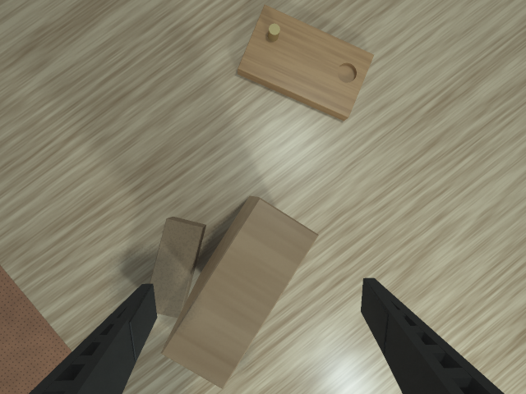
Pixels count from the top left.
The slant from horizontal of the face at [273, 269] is 0 degrees.
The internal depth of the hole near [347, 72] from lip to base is 0.6 cm.
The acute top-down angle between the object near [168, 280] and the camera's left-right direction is 76 degrees.
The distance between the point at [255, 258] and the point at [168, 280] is 16.8 cm.
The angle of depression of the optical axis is 86 degrees.
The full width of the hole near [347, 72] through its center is 2.1 cm.
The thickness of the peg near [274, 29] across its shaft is 1.1 cm.
